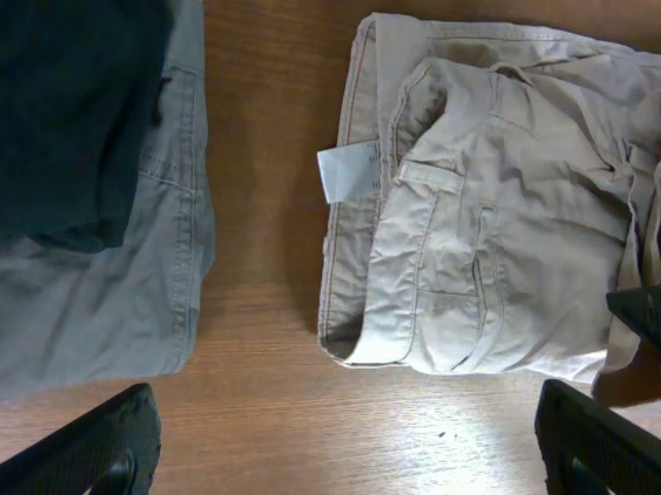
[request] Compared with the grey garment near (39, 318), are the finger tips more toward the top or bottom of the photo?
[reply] Bottom.
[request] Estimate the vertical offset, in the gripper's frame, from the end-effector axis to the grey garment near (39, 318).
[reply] Down: 57 millimetres.
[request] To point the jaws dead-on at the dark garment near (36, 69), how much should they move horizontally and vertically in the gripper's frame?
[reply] Left: 133 millimetres, up: 58 millimetres.
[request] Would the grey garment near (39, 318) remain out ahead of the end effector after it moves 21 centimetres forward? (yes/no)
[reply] No.
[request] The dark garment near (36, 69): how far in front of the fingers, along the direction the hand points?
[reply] 131 millimetres.
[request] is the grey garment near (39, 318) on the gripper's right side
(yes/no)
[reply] No.
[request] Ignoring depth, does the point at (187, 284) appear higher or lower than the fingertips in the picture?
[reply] Higher.
